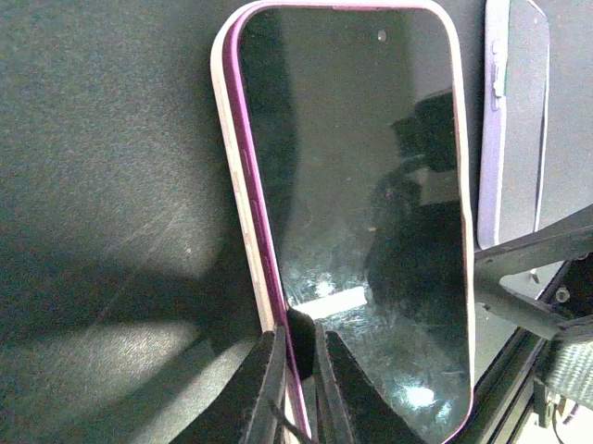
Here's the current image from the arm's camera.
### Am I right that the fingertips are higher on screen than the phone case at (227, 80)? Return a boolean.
false

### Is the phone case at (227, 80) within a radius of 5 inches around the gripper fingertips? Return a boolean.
true

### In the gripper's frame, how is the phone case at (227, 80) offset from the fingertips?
left: 0.6 inches; up: 2.6 inches; forward: 0.5 inches

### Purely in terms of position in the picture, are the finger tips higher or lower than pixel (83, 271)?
lower

